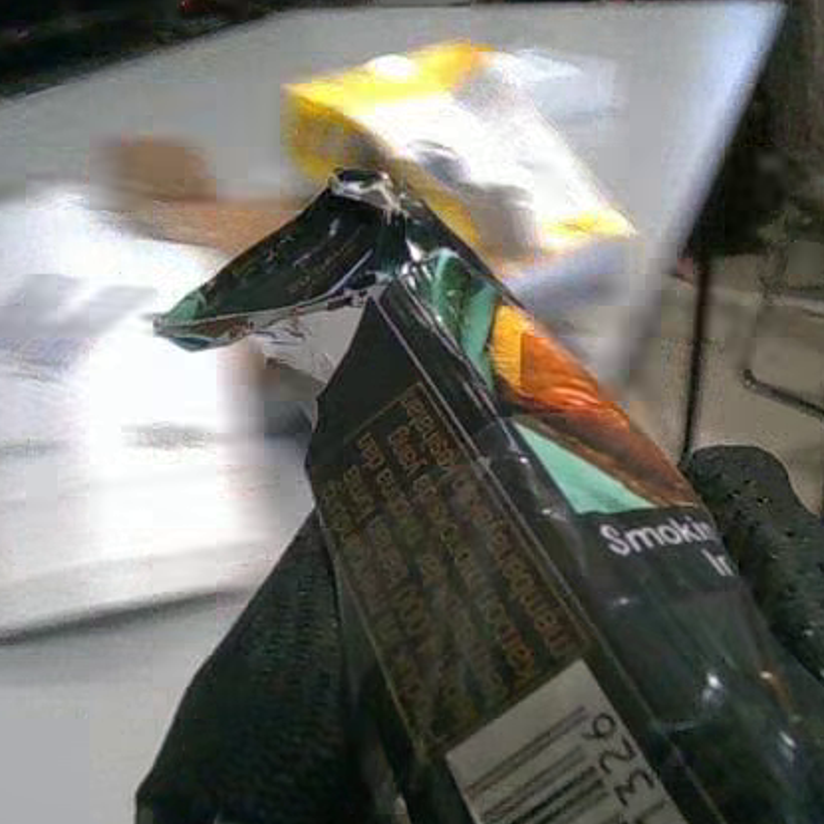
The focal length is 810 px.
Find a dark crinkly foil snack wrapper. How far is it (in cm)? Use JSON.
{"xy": [592, 719], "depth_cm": 5.5}
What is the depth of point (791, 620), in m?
0.062
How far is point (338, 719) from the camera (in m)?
0.062
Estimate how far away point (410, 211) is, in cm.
7.7
